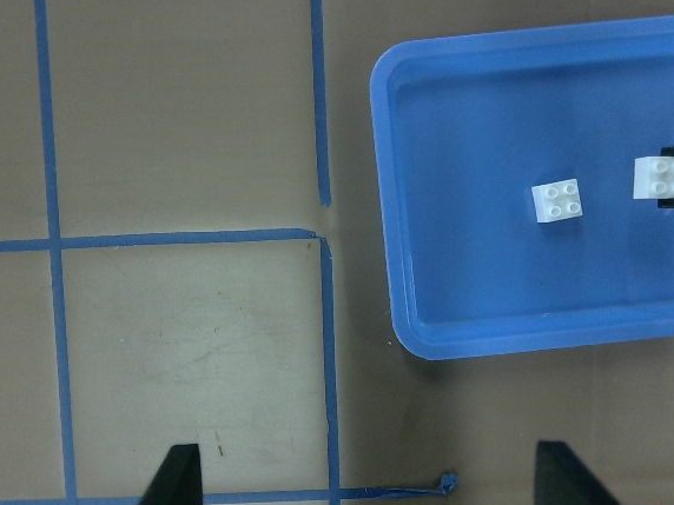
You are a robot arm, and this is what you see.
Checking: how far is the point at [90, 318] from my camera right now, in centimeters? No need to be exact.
It's about 49 centimeters away.
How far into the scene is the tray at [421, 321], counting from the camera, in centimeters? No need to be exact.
About 49 centimeters.
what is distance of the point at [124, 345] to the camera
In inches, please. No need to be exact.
That's 19 inches.
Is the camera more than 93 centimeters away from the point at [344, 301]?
no
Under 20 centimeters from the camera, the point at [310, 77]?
no
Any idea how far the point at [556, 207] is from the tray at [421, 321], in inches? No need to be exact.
That's roughly 6 inches.
